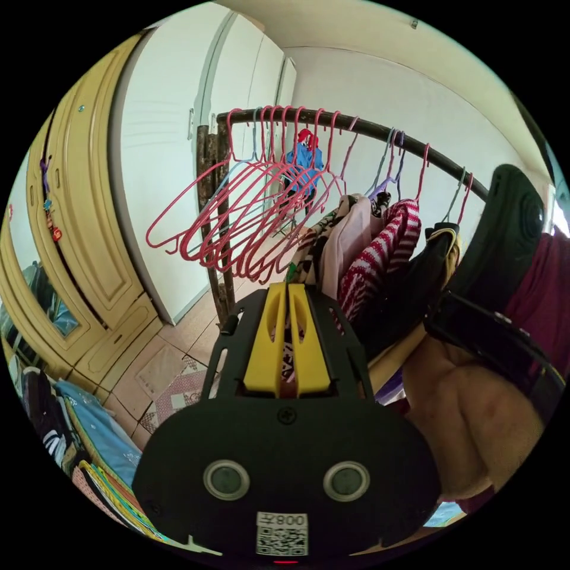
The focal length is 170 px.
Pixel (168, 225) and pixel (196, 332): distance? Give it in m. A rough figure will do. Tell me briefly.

Best guess: 1.1m.

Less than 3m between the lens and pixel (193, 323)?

yes

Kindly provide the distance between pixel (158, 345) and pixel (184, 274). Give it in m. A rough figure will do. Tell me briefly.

0.8m or so.

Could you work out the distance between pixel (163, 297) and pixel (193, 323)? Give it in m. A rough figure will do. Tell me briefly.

Roughly 0.5m.

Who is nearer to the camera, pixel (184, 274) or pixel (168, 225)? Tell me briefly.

pixel (168, 225)

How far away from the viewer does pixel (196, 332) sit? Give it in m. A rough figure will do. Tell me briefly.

Roughly 1.5m from the viewpoint.

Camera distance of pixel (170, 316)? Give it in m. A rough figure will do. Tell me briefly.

1.4m from the camera.

